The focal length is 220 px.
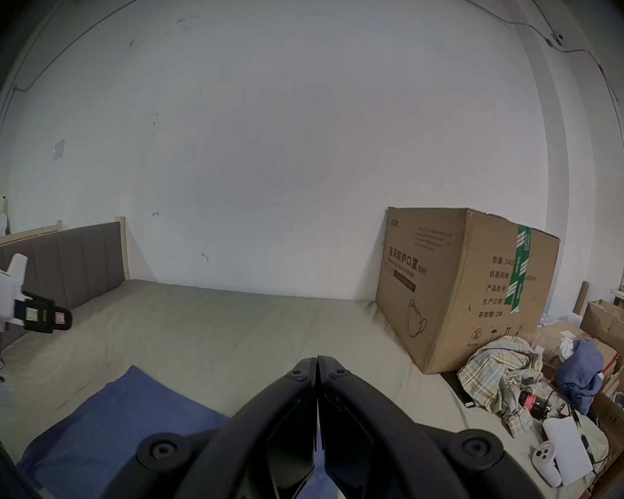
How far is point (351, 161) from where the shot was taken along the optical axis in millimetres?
1024

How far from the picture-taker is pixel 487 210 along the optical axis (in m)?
1.04

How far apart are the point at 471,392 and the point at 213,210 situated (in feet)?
4.19

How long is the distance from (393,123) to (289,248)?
84.8cm

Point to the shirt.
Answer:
[131,420]

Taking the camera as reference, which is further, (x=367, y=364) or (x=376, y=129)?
(x=376, y=129)

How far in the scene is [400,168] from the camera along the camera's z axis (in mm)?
1024

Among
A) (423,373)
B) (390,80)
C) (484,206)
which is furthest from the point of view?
(484,206)

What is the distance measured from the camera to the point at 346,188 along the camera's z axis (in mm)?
1048

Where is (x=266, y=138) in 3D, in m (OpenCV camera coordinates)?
(-0.226, -0.552, 1.002)

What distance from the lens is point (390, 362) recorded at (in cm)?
60.5

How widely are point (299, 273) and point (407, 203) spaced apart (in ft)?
2.17

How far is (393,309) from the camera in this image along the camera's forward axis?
0.87 meters

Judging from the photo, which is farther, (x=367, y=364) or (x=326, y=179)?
(x=326, y=179)

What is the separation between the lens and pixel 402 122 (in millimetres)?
980

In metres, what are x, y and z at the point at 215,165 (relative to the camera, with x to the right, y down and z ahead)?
(-0.493, -0.432, 1.019)

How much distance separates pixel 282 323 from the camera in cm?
81.7

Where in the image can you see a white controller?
[546, 460]

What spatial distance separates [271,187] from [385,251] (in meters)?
0.65
